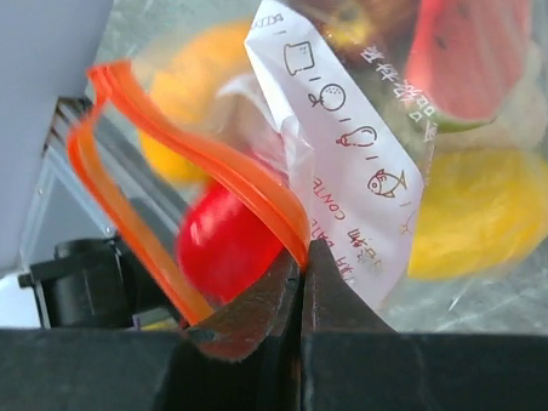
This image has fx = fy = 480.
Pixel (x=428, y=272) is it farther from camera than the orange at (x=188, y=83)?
Yes.

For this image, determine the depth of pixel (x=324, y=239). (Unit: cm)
Approximately 15.1 cm.

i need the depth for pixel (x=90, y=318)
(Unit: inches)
Approximately 16.3 in.

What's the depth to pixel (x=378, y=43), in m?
Approximately 0.160 m.

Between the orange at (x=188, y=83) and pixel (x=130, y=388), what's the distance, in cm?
Approximately 17.5 cm.

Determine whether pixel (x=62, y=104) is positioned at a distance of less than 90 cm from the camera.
Yes.

